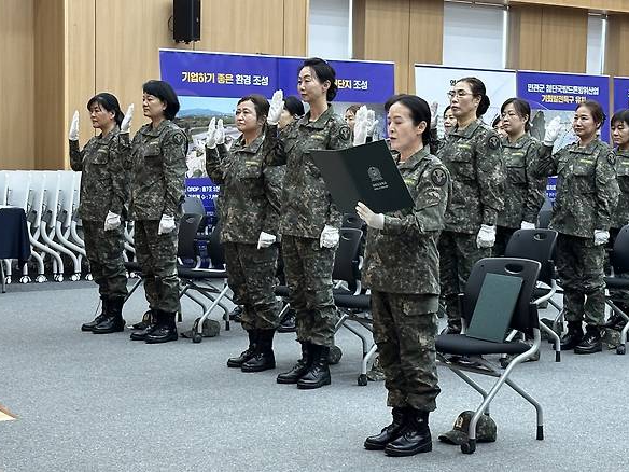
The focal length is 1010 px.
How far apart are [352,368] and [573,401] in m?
1.39

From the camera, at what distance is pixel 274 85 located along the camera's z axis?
10.6m

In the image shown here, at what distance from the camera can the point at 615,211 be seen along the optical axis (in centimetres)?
734

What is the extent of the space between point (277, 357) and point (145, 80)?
5.18 metres

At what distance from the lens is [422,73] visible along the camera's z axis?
11.2 metres

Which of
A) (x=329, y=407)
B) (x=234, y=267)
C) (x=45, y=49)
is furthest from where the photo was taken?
(x=45, y=49)

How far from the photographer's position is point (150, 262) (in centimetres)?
682

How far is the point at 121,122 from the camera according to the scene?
7268 millimetres

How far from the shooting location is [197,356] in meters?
6.44

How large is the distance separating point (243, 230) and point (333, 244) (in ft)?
2.59

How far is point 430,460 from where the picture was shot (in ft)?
13.8

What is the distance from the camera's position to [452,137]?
6.07 m

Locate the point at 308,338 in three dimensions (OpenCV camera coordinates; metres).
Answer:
(-0.03, 0.57, 5.58)

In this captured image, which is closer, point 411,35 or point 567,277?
point 567,277

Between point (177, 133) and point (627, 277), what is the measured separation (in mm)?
3339

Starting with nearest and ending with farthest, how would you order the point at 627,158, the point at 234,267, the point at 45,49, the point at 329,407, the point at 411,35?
the point at 329,407 → the point at 234,267 → the point at 627,158 → the point at 45,49 → the point at 411,35

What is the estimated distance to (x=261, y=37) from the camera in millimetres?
11436

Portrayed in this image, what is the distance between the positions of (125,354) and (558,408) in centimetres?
279

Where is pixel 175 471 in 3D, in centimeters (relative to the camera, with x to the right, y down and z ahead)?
(-55, 93, 400)

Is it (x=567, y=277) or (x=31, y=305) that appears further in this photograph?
(x=31, y=305)

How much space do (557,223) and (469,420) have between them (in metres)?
2.61

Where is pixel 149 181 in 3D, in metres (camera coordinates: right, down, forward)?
(-1.09, -0.36, 6.65)

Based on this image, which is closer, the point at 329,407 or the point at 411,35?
the point at 329,407
